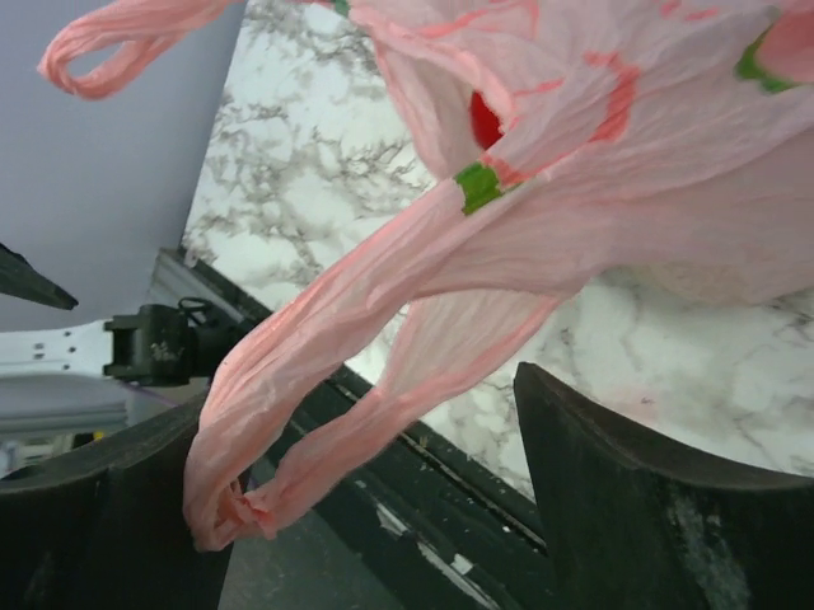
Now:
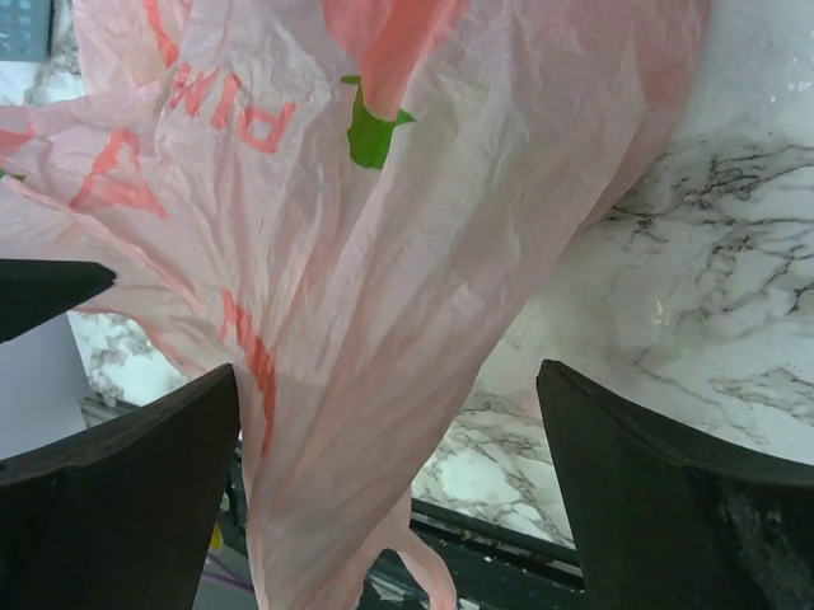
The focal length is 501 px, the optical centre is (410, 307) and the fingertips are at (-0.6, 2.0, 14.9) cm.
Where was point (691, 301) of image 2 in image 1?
[808, 392]
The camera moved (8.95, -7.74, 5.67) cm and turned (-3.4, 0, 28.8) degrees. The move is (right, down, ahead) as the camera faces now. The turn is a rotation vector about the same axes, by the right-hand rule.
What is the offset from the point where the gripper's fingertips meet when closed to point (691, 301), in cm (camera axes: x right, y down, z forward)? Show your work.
Same point in image 1: (808, 392)
Lens distortion: small
Corrected for the turn = (808, 392) rotated by (3.4, 0, -28.8) degrees = (794, 161)
Shift in y = 161 - 301 = -140 px
Pixels from centre = 161 - 307 = -146 px
Depth = (focal length * move down - pixels from centre * move ahead) / shift = (501 * (-7.74) - (-146) * 5.67) / (-140) = (-3877.74 - (-827.82)) / (-140) = -3049.92 / (-140) = 21.8 cm
Right of the camera ≈ 12.4 cm
Down from the camera ≈ -0.3 cm
From the fingertips = (right, down, depth) - fingertips = (12.4, -0.3, 21.8) - (-0.6, 2.0, 14.9) = (13.0, -2.3, 6.9) cm
Would closing now pinch that exact spot? no
